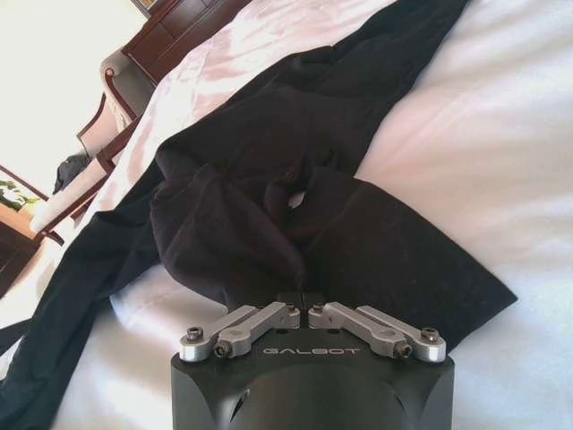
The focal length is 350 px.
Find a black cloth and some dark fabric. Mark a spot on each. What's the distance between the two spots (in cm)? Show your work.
Black cloth: at (208, 214), depth ≈ 26.0 cm
Dark fabric: at (74, 165), depth ≈ 342.6 cm
Gap across the image ≈ 204.8 cm
Depth gap = 342.6 − 26.0 = 316.6 cm
Total distance = √(gap across the image² + depth gap²) = √(204.8² + 316.6²) = 377.1 cm
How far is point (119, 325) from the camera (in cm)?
32.3
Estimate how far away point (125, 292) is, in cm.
36.0
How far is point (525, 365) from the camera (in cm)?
13.2
